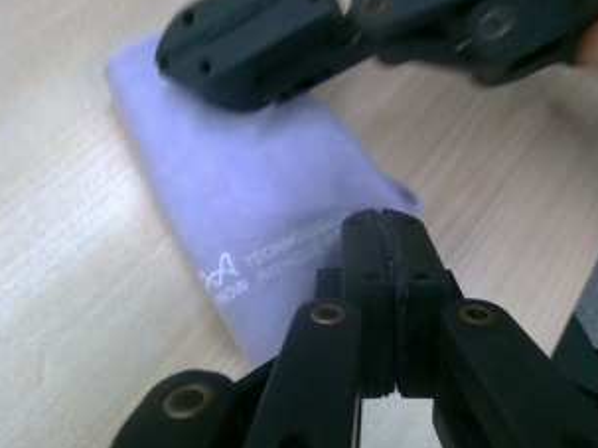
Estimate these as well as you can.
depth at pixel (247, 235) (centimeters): 9.6
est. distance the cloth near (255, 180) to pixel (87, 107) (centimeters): 5.6
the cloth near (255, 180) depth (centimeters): 9.8
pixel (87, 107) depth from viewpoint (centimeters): 12.0
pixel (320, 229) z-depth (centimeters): 9.6
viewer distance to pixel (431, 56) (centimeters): 8.3
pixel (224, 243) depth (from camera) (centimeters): 9.6
